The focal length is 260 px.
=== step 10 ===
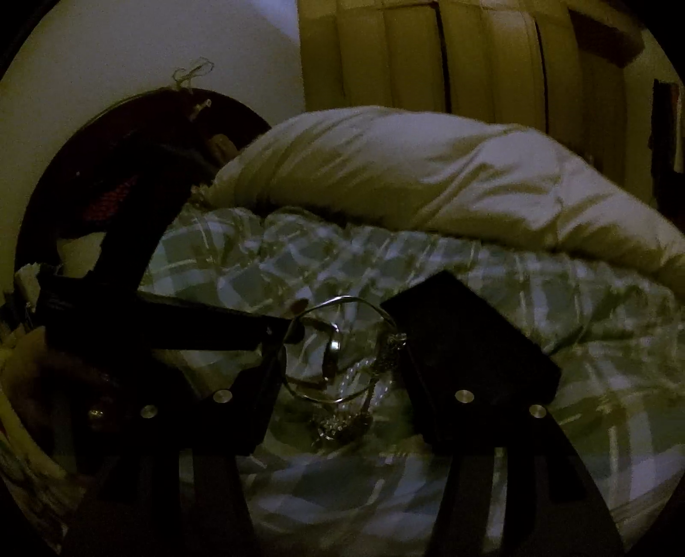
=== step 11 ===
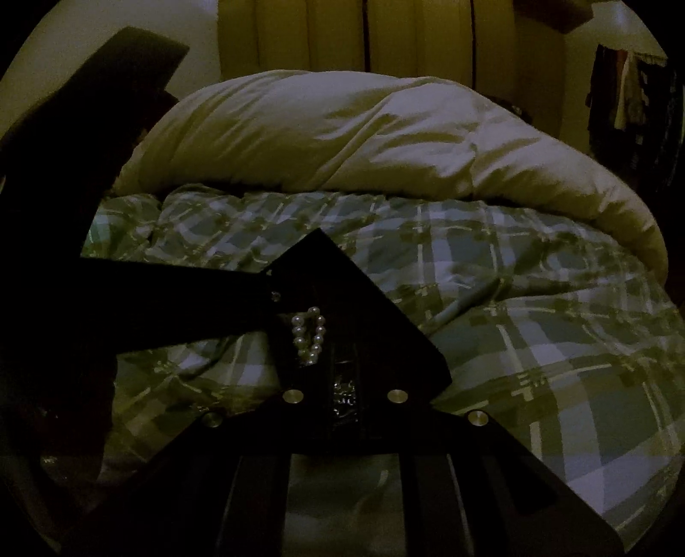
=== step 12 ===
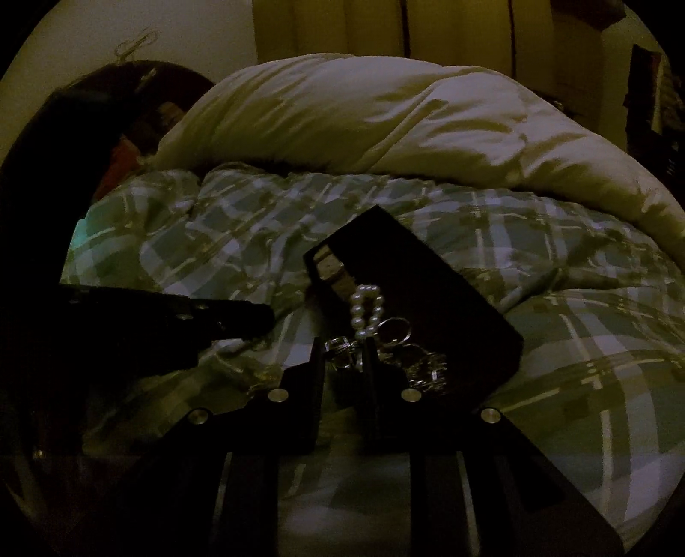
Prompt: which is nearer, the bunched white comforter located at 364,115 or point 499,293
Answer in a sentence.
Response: That would be point 499,293.

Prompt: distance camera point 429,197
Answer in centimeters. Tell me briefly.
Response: 36.4 centimeters, roughly.

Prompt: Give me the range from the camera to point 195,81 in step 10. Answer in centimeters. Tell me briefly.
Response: Around 102.0 centimeters.

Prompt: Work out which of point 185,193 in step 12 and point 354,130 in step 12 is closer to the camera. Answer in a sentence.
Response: The closer one is point 185,193 in step 12.

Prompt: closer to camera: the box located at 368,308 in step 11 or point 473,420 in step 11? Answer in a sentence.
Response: Pretty sure it's point 473,420 in step 11.

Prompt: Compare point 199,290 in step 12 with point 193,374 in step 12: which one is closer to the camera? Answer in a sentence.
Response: Point 193,374 in step 12 is closer.

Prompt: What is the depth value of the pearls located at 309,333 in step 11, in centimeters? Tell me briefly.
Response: Around 20.5 centimeters.

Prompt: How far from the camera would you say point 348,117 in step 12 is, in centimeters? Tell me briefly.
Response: Estimated at 47.1 centimeters.

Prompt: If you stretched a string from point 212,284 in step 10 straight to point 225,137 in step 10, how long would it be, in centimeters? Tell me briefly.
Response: About 125.4 centimeters.

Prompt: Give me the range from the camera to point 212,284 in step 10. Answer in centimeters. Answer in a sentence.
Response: It's about 29.1 centimeters away.

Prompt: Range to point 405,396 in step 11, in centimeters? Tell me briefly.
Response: About 8.0 centimeters from the camera.

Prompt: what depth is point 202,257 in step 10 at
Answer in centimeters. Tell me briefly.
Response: Around 30.0 centimeters.

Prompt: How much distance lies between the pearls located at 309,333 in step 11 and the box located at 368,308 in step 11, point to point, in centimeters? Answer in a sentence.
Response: It's about 5.4 centimeters.

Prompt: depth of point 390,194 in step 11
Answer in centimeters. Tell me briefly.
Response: Depth: 48.5 centimeters.

